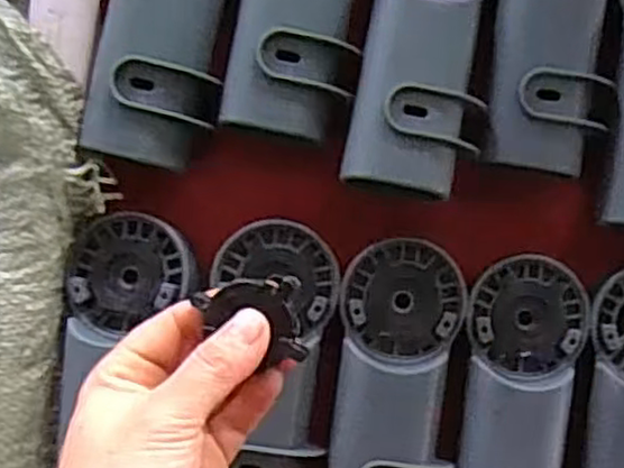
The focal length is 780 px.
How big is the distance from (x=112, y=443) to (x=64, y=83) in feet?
0.680

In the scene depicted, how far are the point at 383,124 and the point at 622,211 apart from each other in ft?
0.432

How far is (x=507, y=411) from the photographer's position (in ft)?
1.276

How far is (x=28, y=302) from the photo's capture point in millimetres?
411

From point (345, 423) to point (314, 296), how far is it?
6.7 centimetres

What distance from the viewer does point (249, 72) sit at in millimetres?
400

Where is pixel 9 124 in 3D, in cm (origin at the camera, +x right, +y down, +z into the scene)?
(-15.1, -5.4, 41.3)

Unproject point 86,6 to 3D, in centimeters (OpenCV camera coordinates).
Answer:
(-11.5, -11.7, 42.6)

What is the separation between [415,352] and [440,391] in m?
0.025

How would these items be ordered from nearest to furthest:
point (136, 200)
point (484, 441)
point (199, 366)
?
point (199, 366)
point (484, 441)
point (136, 200)

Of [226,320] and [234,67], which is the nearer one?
[226,320]

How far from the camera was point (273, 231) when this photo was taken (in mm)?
415

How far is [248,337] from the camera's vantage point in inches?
11.92

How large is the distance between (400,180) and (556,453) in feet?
0.535

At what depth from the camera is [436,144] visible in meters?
0.390

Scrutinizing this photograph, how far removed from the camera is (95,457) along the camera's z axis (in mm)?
280

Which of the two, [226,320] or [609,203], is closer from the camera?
[226,320]

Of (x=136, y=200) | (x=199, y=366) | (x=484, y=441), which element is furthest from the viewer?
(x=136, y=200)

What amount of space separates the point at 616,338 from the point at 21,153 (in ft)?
1.056

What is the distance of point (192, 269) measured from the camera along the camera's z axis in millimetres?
419

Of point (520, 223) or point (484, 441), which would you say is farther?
point (520, 223)

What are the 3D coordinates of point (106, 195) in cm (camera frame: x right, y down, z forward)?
(-10.5, -1.9, 41.7)

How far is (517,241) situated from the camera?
1.407 feet
